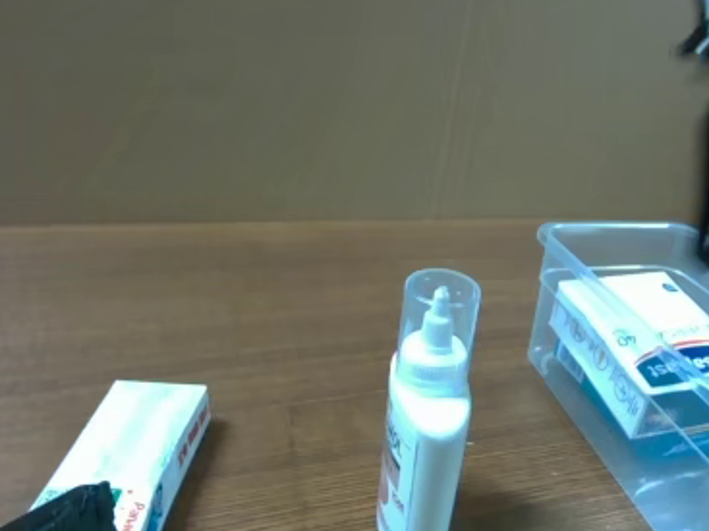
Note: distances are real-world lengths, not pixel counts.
Input: Kindly provide the distance between the spot at pixel (505, 141) and the spot at pixel (435, 18).
Output: 148 millimetres
Input: Guess how far the spot at pixel (559, 313) is from the lens.
Output: 392 millimetres
Input: Ranking the spot at pixel (217, 512) and the spot at pixel (435, 18) by distance from the camera, which comes out farther?
Output: the spot at pixel (435, 18)
Input: Is the spot at pixel (505, 141) located more distant from the camera compared to the spot at pixel (6, 151)? (Y/N)
Output: Y
Input: From the camera, how far is the spot at pixel (225, 85)?
Output: 569 millimetres
Input: What is the direct line distance between the spot at pixel (275, 273) and the spot at pixel (217, 512)?
Output: 256 millimetres
